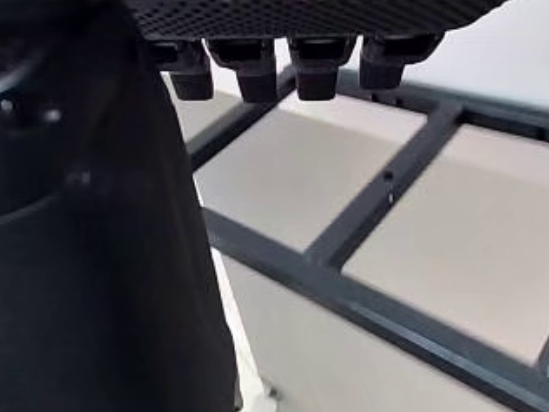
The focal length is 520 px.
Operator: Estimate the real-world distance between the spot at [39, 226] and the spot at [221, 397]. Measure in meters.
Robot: ~0.04 meters
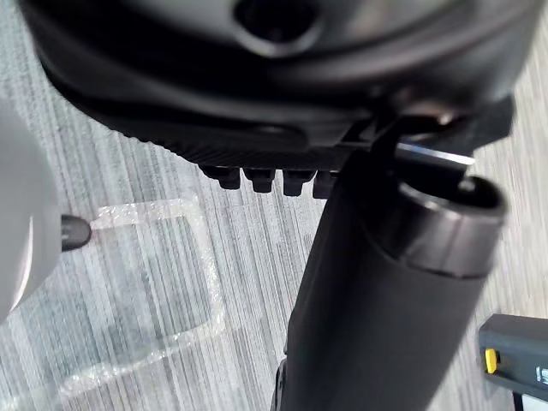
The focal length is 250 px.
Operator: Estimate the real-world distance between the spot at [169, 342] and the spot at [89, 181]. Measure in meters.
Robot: ~0.36 meters
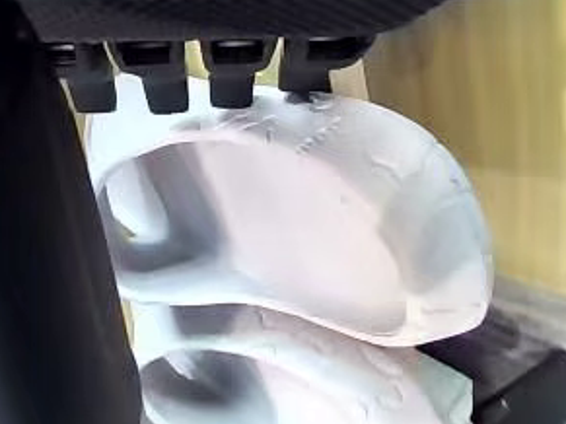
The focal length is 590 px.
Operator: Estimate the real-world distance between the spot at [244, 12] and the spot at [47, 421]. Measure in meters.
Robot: ~0.05 meters
